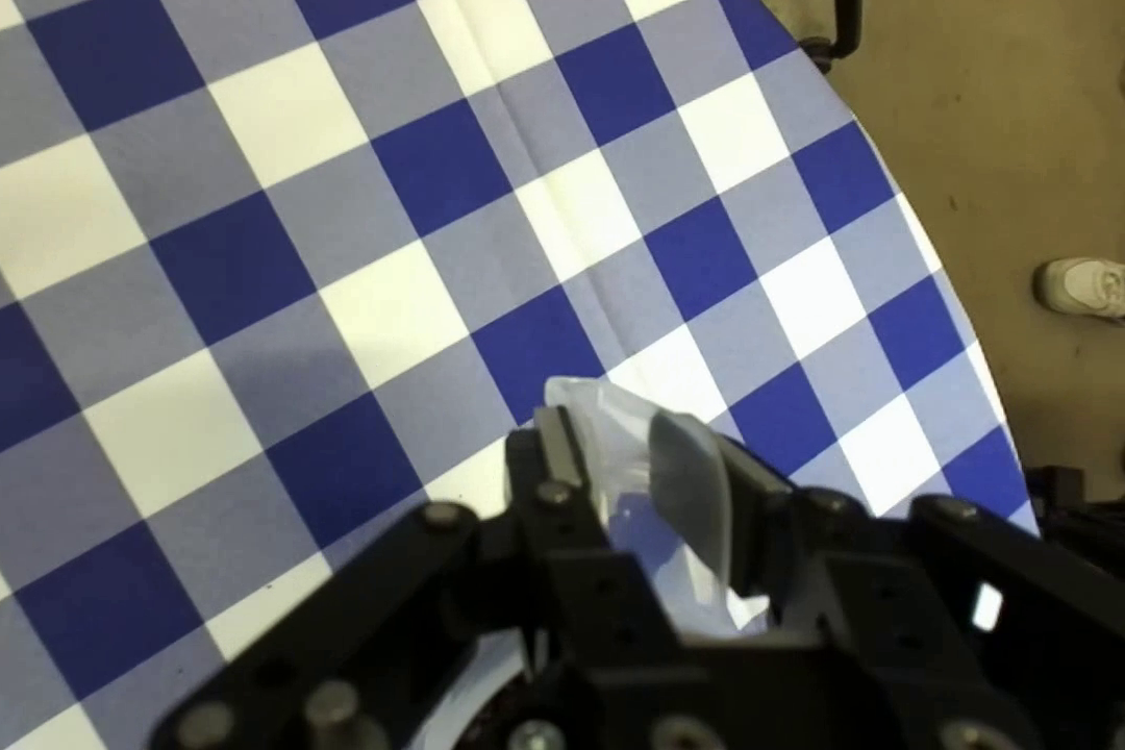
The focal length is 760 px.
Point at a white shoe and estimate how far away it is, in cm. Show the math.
Position in the image: (1096, 288)
Opposite edges: (1085, 316), (1093, 258)
Size in pixels = √((1093 - 1085)² + (316 - 258)²) = 59 px
Physical size ≈ 11.6 cm
Depth = focal length × physical size / size in pixels = 760 × 11.6 / 59 = 149.4 cm
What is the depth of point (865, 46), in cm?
142.2
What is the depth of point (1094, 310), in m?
1.498
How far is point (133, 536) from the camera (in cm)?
25.6
